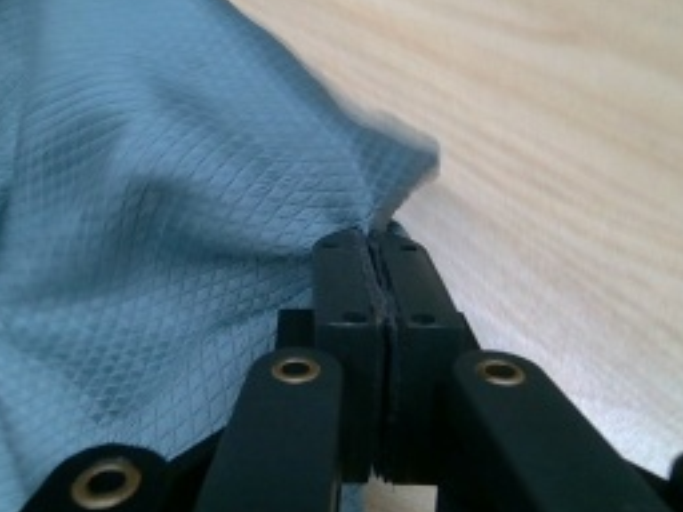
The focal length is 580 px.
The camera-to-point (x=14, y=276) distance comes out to 5.1 inches.
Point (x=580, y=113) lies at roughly 6.6 inches from the camera.
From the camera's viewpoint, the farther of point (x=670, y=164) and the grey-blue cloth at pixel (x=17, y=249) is point (x=670, y=164).
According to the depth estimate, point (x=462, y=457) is 2.9 inches from the camera.
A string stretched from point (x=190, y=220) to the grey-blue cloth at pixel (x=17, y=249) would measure 1.9 inches.
